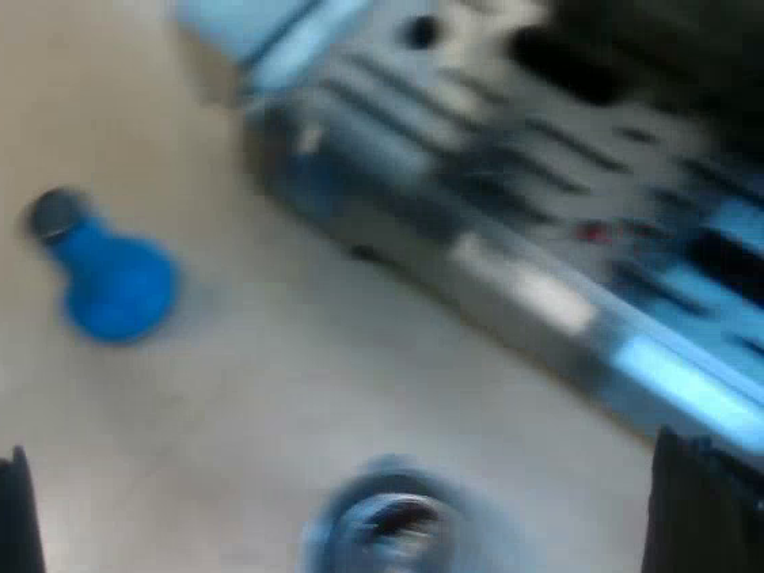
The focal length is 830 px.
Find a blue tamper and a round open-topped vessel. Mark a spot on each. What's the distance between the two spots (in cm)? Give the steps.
Blue tamper: pixel (106, 279), depth ≈ 34.5 cm
Round open-topped vessel: pixel (391, 564), depth ≈ 29.8 cm
Gap in the image plane ≈ 15.6 cm
Depth gap = 34.5 − 29.8 = 4.7 cm
Total distance = √(gap in the image plane² + depth gap²) = √(15.6² + 4.7²) = 16.3 cm
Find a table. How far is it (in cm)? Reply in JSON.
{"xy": [235, 408], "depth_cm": 34.8}
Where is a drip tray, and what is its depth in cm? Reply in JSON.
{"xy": [506, 163], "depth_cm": 31.0}
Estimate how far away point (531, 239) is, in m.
0.297
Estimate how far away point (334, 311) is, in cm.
35.9
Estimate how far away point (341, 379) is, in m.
0.346
